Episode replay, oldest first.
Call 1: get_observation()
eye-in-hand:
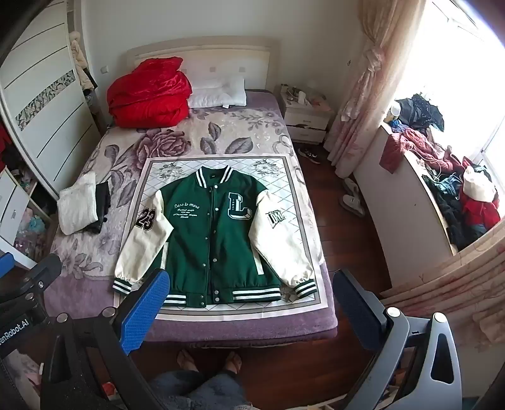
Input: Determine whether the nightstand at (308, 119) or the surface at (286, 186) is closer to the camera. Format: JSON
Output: {"estimate": "surface at (286, 186)"}
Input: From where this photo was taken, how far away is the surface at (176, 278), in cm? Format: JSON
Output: {"estimate_cm": 76.6}
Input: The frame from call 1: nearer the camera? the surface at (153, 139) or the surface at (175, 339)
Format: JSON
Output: {"estimate": "surface at (175, 339)"}
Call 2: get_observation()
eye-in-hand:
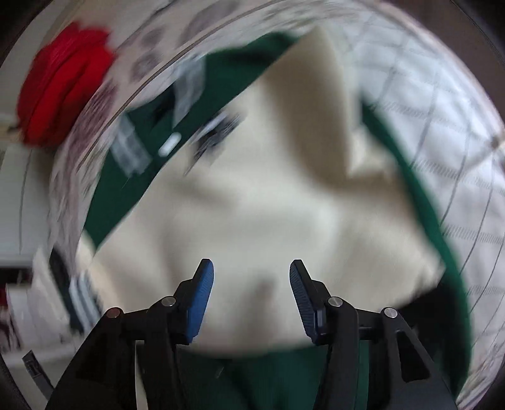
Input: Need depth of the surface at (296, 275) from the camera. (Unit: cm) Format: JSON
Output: {"estimate_cm": 10.3}
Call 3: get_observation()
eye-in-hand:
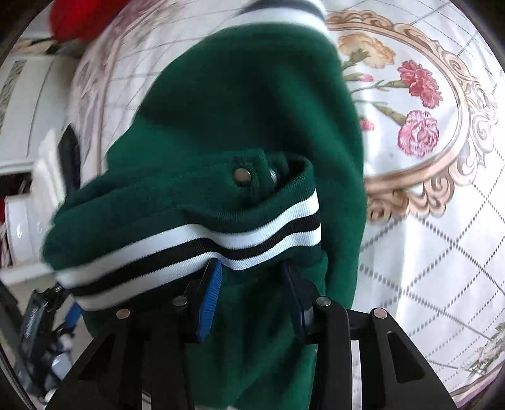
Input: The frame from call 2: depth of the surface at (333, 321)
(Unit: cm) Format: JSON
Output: {"estimate_cm": 6.6}
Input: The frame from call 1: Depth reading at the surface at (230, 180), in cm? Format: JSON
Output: {"estimate_cm": 104.0}
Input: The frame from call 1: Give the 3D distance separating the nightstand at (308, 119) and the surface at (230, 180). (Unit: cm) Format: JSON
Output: {"estimate_cm": 119.3}
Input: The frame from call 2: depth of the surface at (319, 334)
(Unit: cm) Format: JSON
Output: {"estimate_cm": 6.5}
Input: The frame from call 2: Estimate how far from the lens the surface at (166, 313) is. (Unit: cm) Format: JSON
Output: {"estimate_cm": 6.8}
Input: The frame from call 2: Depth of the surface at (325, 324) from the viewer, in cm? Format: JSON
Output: {"estimate_cm": 6.7}
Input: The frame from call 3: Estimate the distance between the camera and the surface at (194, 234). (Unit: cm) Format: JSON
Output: {"estimate_cm": 10.4}
